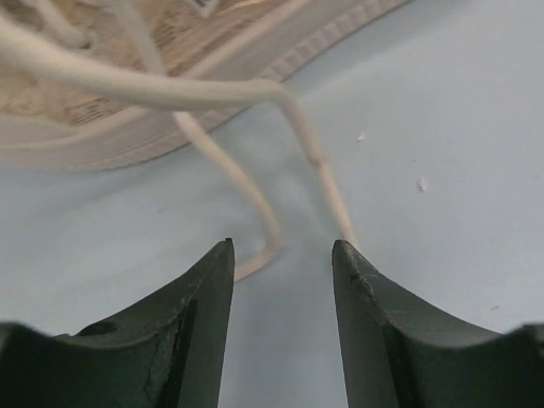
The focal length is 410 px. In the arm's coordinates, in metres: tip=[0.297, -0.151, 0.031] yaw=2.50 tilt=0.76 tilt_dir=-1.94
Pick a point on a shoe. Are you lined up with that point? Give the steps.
Shoe: at (264, 12)
Going straight down, the gripper lands at: (296, 240)
Error right in the image: about 0.003 m
Error up in the image: about 0.075 m
Image right, in the arm's axes = (cos(yaw), sin(yaw)) = (cos(2.50), sin(2.50)) = (-0.801, 0.598)
Image up, in the arm's axes = (-sin(yaw), cos(yaw)) = (-0.598, -0.801)
Move = error right * image right + error up * image up = 0.003 * (-0.801, 0.598) + 0.075 * (-0.598, -0.801) = (-0.047, -0.058) m
Goal = tip + move = (0.297, -0.151) + (-0.047, -0.058) = (0.250, -0.209) m
Distance to move = sqrt((-0.047)^2 + (-0.058)^2) = 0.075 m
Lined up (within 0.02 m)? 0.075 >= 0.02, so no
